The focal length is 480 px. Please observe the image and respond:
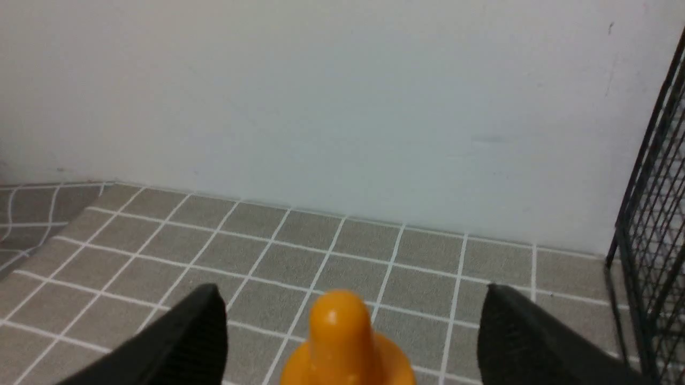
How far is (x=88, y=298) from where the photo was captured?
351 millimetres

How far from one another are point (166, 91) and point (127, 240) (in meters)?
0.13

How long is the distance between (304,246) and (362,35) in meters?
0.17

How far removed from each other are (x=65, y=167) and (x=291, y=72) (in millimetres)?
285

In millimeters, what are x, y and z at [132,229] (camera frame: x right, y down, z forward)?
(-182, 26, 417)

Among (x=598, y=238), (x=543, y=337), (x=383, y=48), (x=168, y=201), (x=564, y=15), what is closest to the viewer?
(x=543, y=337)

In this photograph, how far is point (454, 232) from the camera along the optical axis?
391 mm

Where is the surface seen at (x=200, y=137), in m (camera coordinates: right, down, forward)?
(-0.121, -0.052, 0.408)

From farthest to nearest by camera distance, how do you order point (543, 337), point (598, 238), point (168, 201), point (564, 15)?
point (168, 201), point (598, 238), point (564, 15), point (543, 337)

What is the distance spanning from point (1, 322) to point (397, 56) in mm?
326

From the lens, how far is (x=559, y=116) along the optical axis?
30.5cm

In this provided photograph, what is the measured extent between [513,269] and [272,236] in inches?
7.52

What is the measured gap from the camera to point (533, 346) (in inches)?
3.53

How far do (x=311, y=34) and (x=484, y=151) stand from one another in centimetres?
14.2

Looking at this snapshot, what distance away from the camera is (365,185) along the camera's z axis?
1.259 feet

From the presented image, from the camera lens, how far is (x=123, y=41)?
0.38m

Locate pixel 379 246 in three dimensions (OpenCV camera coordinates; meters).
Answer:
(0.028, 0.038, 0.387)

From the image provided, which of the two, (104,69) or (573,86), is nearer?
(573,86)

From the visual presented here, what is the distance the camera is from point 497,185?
13.75 inches

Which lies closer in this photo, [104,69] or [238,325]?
[238,325]

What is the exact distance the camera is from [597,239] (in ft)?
1.18

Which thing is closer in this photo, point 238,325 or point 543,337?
point 543,337

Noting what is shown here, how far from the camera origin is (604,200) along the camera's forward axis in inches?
13.25
